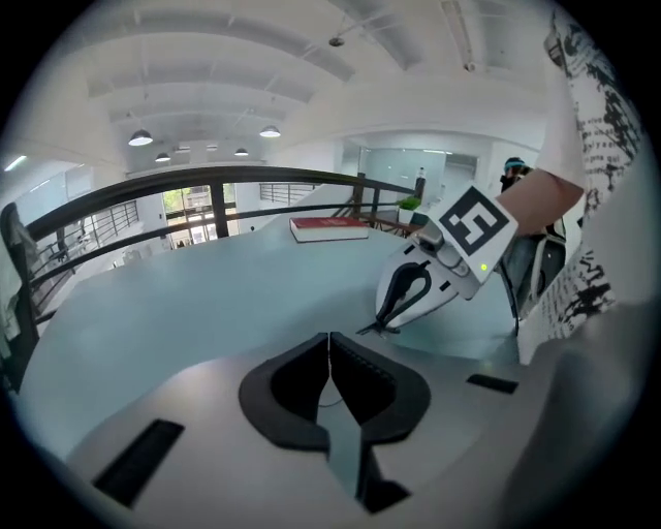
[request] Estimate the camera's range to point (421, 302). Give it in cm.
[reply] 16.8 cm from the camera.
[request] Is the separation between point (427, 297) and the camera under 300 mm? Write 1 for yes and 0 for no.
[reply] 1
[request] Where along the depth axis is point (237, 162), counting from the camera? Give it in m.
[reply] Maybe 4.912 m.
